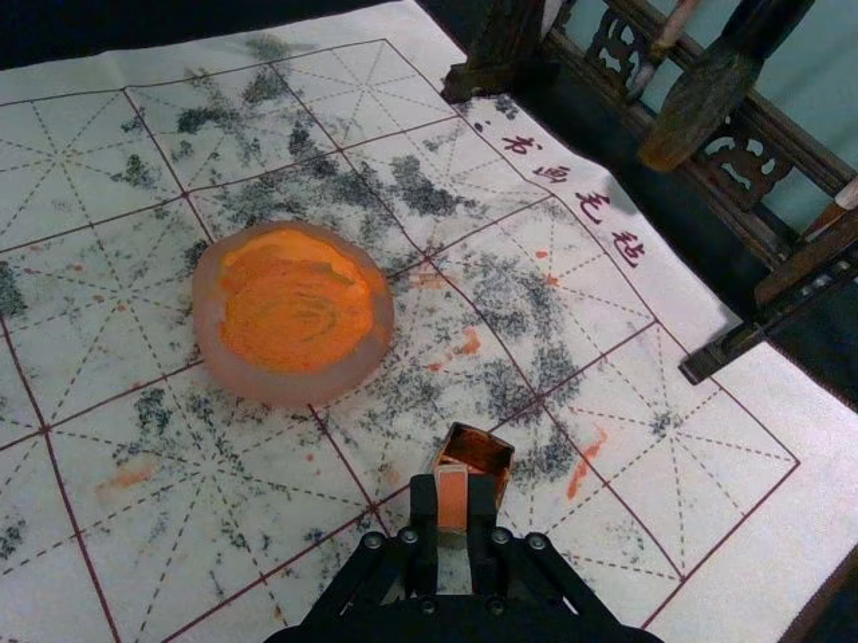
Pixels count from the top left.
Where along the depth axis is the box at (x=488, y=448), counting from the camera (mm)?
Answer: Close to 211 millimetres.
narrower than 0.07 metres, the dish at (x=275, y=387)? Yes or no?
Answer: no
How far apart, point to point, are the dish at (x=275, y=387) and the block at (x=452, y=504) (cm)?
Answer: The distance is about 11.1 centimetres.
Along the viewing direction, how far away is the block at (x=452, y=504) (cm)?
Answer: Somewhere near 15.1 centimetres.
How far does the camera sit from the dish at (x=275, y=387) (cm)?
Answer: Roughly 23.1 centimetres from the viewpoint.
